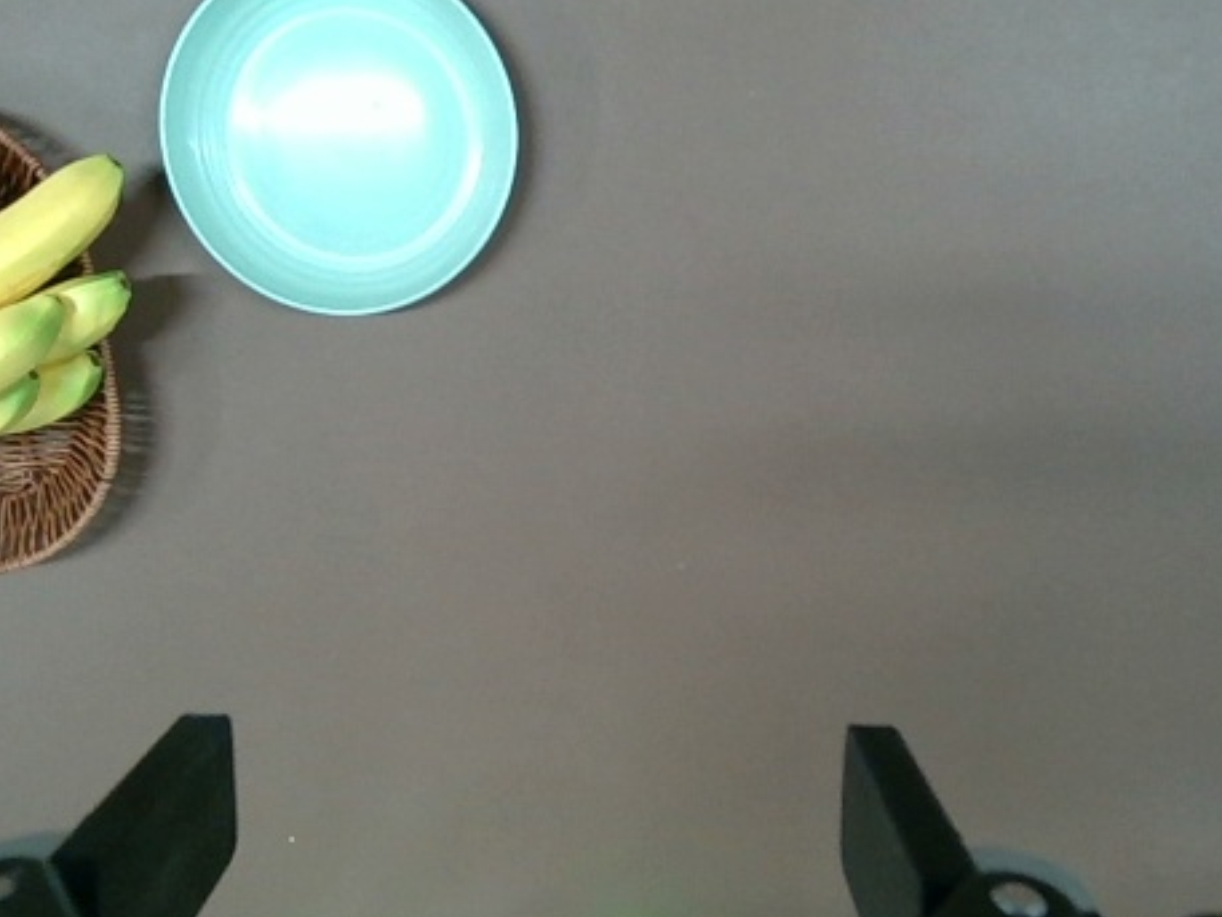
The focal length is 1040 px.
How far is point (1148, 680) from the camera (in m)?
0.657
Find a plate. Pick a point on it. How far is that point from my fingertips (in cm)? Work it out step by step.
Where the fingertips would meet: at (539, 782), depth ~ 16.4 cm
Plate: at (338, 118), depth ~ 58.4 cm
Ahead = object depth - fingertip depth = 58.4 - 16.4 = 42.0 cm
Right of the fingertips ~ -14.0 cm
Down from the fingertips ~ -21.6 cm
Distance = sqrt(ahead**2 + right**2 + down**2) = sqrt(42.0**2 + (-14.0)**2 + (-21.6)**2) = 49.3 cm
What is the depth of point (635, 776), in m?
0.679
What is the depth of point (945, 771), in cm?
67.3
